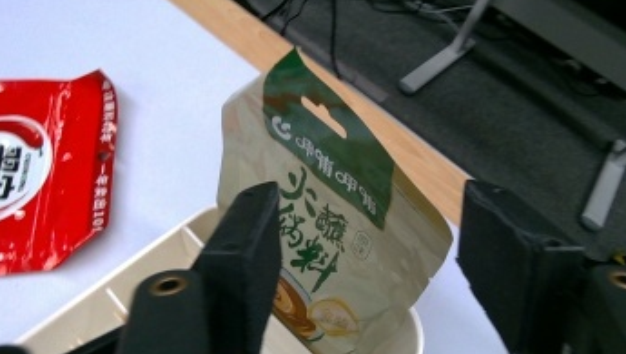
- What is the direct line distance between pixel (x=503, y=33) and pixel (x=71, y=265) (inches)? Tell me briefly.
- The direct distance between pixel (x=503, y=33) and pixel (x=71, y=265) works out to 78.6 inches.
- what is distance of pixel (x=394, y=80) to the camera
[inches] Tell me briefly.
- Pixel (x=394, y=80) has a depth from the camera of 58.1 inches.
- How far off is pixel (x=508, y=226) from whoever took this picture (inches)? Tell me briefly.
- From the viewpoint of this photo, pixel (x=508, y=226) is 2.9 inches away.
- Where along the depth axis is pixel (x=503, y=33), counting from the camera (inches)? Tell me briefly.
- Looking through the camera, pixel (x=503, y=33) is about 70.7 inches away.
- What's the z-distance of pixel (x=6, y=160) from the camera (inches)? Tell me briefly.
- Looking through the camera, pixel (x=6, y=160) is about 11.2 inches away.
